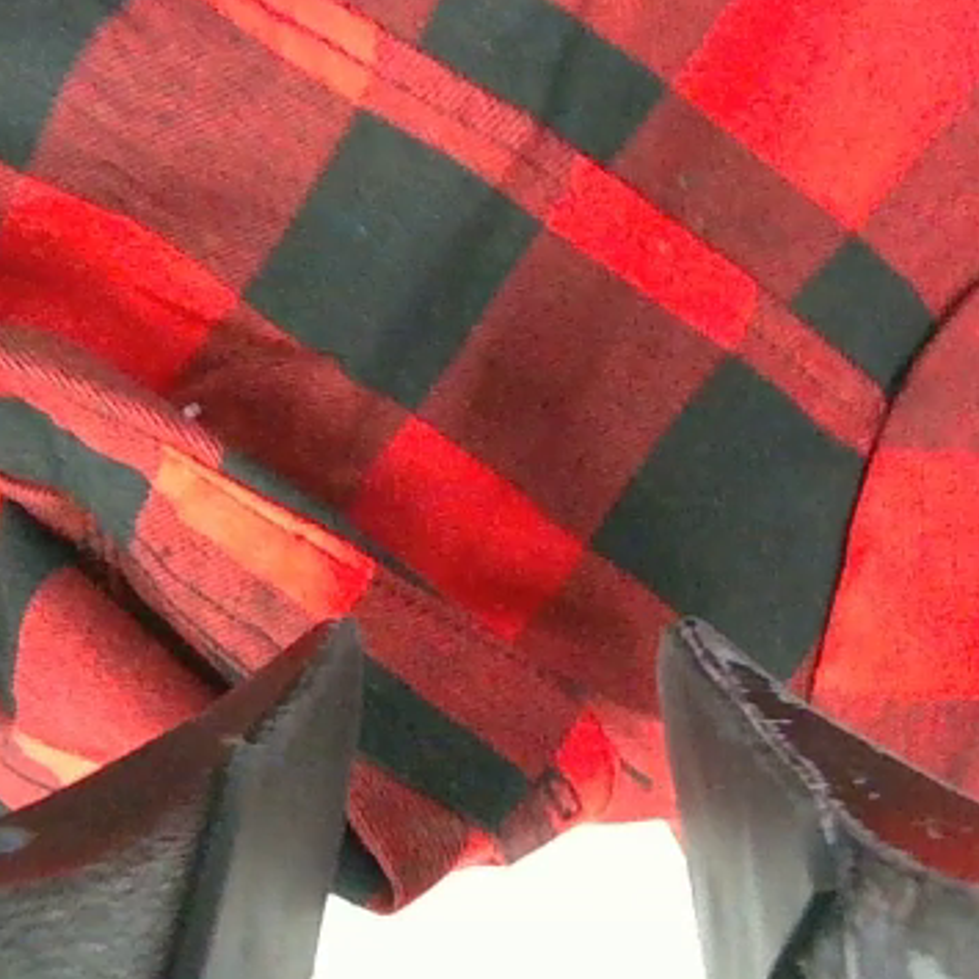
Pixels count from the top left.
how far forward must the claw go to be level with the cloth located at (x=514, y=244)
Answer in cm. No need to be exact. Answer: 6 cm or so.
